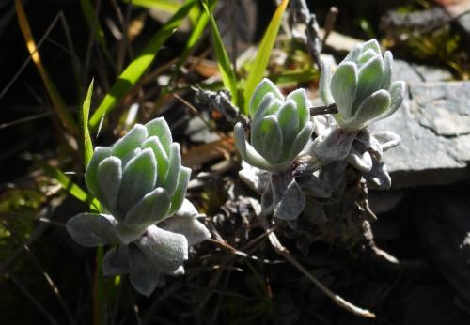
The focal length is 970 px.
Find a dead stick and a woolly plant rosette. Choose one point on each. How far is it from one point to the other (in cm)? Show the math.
Dead stick: at (309, 275), depth ≈ 24.7 cm
Woolly plant rosette: at (140, 207), depth ≈ 20.5 cm
Difference across the image ≈ 4.4 cm
Depth difference = 24.7 - 20.5 = 4.2 cm
Straight-line distance = sqrt(difference across the image^2 + depth difference^2) = sqrt(4.4^2 + 4.2^2) = 6.1 cm
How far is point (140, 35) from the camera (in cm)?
36.4
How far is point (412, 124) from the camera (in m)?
0.268
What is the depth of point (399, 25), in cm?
32.7
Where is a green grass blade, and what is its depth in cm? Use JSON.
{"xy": [86, 126], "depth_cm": 22.3}
